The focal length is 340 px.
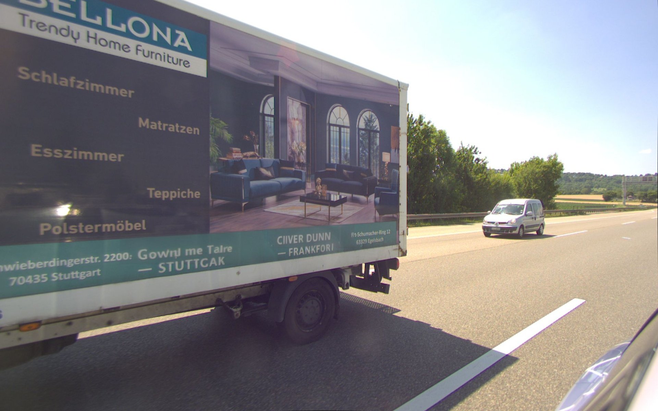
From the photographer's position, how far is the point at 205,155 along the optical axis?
9.07ft

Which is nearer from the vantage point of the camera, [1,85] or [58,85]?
[1,85]

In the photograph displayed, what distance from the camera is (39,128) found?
7.22 ft

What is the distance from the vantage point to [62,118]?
2.32 meters

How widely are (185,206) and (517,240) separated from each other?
1410cm

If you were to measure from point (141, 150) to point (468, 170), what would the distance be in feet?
116

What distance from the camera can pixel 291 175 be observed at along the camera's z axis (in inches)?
131

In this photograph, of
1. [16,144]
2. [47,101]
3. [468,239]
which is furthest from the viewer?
[468,239]

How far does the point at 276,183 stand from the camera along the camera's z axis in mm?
3178

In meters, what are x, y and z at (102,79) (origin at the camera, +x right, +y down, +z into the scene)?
(-1.48, -0.79, 2.28)

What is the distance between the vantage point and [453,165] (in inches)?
1238

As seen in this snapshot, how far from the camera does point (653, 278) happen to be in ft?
22.4

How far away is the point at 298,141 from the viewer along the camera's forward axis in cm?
335

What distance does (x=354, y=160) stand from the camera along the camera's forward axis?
3872mm

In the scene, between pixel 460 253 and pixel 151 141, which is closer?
pixel 151 141

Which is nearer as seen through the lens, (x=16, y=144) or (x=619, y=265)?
(x=16, y=144)

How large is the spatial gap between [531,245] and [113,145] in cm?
1332

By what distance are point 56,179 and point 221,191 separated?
1.10 metres

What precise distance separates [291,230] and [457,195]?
3037 centimetres

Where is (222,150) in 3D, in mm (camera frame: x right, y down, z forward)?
(-852, -411, 2845)

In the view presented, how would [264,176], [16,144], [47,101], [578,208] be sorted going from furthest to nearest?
[578,208] > [264,176] > [47,101] > [16,144]

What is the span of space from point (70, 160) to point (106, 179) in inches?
12.8

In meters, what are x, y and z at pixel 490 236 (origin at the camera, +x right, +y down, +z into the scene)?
(7.53, 1.52, 15.47)
